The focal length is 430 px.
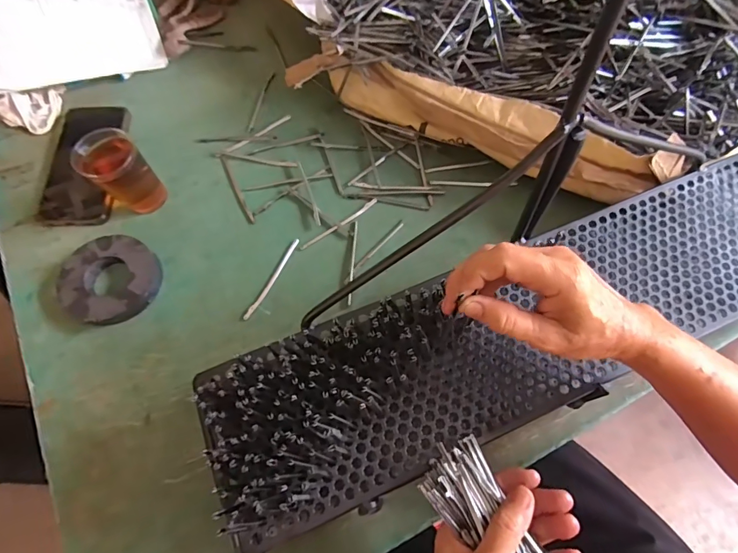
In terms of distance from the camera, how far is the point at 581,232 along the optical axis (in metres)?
0.386

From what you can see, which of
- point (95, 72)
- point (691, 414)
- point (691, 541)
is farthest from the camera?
point (691, 541)

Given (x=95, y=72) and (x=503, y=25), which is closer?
(x=503, y=25)

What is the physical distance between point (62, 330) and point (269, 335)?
0.714 feet

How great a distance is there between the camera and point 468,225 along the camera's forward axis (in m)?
0.468

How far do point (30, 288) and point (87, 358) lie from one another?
0.380 ft

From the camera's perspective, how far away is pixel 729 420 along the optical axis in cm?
25.6

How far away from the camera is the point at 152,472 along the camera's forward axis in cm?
42.2

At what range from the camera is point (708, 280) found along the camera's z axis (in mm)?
361

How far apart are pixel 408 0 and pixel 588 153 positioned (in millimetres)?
253

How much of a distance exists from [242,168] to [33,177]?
0.811 ft

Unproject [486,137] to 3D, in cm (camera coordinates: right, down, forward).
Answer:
(13.3, -15.5, 46.6)

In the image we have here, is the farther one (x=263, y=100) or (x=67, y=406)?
(x=263, y=100)

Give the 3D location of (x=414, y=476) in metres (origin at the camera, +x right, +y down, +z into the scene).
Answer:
(0.036, 0.152, 0.321)

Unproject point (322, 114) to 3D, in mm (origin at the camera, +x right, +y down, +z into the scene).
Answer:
(-56, -210, 567)

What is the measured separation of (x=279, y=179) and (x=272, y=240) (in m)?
0.082

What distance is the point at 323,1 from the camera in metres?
0.529

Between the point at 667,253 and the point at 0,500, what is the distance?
55.39 inches

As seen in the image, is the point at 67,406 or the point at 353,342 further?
the point at 67,406

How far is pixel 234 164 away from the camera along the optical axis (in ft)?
1.799

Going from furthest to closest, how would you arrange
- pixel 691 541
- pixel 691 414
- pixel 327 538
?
pixel 691 541, pixel 327 538, pixel 691 414

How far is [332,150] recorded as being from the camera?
0.543 metres

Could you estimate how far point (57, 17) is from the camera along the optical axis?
604mm
